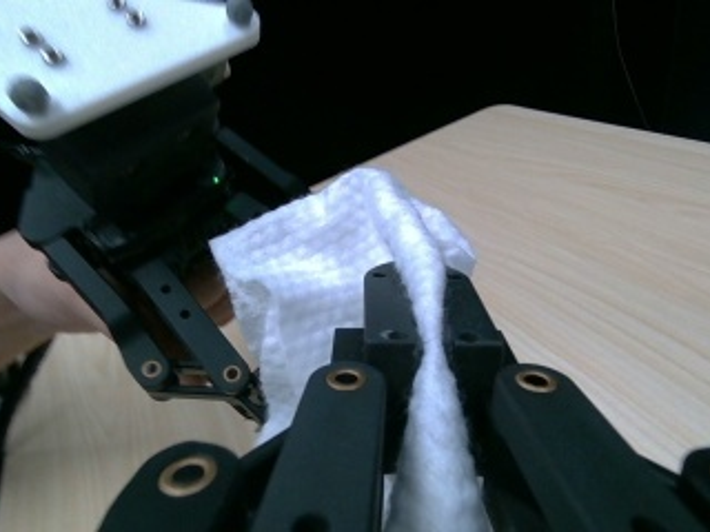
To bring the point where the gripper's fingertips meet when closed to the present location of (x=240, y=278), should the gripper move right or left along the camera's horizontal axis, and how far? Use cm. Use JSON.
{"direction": "left", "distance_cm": 3.9}

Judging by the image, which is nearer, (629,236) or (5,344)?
(5,344)

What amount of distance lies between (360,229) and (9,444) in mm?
334

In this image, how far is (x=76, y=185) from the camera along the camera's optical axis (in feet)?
0.442

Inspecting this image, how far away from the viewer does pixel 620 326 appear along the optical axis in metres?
0.279

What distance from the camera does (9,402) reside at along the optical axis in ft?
1.164

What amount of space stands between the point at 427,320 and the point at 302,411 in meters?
0.032

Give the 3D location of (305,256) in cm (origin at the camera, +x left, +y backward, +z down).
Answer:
(1.3, -12.2, -0.3)

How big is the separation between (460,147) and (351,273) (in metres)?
0.467

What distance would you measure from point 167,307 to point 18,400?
0.305 m

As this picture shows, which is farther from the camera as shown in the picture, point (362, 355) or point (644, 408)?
point (644, 408)

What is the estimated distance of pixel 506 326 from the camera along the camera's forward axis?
30.2 centimetres

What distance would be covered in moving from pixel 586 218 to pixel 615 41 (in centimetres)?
112.1

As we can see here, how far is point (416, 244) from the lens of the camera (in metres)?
0.103

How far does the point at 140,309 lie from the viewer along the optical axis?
0.500ft

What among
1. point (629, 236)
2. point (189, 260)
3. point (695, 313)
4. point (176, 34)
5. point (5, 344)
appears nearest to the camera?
point (176, 34)

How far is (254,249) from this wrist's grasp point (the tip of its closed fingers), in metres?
0.039

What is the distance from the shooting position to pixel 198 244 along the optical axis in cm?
16.9

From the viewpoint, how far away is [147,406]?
1.061 feet

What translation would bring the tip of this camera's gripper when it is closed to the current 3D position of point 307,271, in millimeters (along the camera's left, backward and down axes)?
(22, -4, -5)

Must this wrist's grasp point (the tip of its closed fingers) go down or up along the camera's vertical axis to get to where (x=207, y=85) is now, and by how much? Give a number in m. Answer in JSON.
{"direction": "up", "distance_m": 0.056}

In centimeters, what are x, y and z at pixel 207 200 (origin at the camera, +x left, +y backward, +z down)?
(4.9, -16.0, -2.2)

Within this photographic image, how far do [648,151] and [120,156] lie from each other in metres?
0.458

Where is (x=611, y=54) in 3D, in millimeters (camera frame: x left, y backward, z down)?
(-663, -1228, -549)

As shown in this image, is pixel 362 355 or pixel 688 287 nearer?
pixel 362 355

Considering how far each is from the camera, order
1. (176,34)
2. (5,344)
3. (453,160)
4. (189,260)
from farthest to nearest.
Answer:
(453,160), (5,344), (189,260), (176,34)

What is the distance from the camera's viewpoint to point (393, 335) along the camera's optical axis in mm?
77
